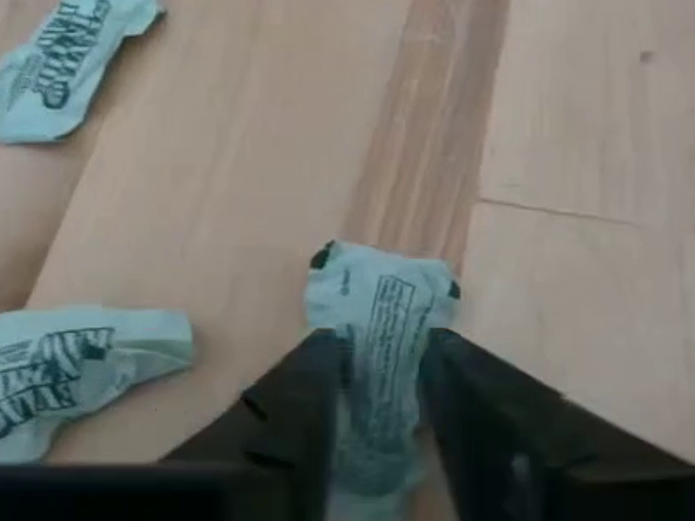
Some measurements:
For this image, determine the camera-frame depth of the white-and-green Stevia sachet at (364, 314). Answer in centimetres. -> The depth is 10.2 centimetres.
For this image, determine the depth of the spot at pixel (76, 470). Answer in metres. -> I'd say 0.034 metres.
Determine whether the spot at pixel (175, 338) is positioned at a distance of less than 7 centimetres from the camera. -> No
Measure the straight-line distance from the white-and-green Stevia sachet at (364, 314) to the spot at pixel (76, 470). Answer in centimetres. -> It's about 7.0 centimetres.
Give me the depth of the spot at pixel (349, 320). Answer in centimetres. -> Somewhere near 10.2 centimetres.
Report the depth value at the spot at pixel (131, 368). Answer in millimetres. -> The depth is 114 millimetres.
